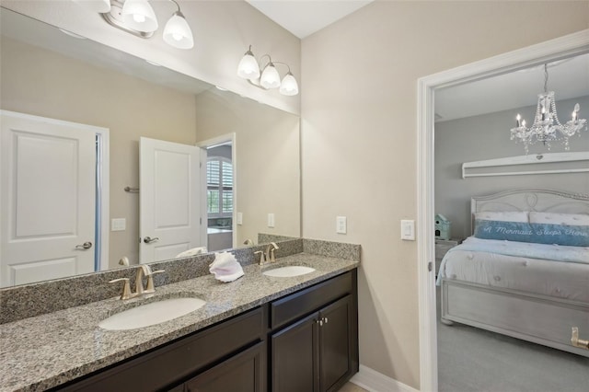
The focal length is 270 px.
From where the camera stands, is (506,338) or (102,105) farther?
(506,338)

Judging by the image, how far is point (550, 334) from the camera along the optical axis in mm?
2350

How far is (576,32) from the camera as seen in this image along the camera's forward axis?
1.27 metres

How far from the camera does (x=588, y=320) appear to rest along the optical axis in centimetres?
223

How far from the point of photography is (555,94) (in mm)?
3686

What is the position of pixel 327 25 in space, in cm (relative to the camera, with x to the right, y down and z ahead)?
(27, -139, 221)

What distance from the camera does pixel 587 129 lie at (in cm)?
371

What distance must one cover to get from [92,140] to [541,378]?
11.0ft

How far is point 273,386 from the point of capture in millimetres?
1342

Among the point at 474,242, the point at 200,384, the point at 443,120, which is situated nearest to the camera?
the point at 200,384

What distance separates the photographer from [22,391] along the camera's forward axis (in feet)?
2.15

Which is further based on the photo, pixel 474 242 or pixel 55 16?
pixel 474 242

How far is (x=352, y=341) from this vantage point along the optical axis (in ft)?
6.39

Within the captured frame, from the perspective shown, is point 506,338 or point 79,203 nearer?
point 79,203

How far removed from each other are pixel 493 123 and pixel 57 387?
5.68 meters

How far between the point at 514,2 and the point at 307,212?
5.91 ft

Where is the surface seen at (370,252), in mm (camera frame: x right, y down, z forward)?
(551, 410, 1963)

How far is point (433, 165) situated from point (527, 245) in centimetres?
276

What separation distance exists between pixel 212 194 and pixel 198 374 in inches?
43.1

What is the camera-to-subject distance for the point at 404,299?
179cm

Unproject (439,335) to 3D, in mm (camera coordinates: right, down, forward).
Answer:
(1454, 1398, 2715)

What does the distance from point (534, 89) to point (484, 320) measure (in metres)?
3.05

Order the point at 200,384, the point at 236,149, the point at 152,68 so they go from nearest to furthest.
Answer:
the point at 200,384
the point at 152,68
the point at 236,149
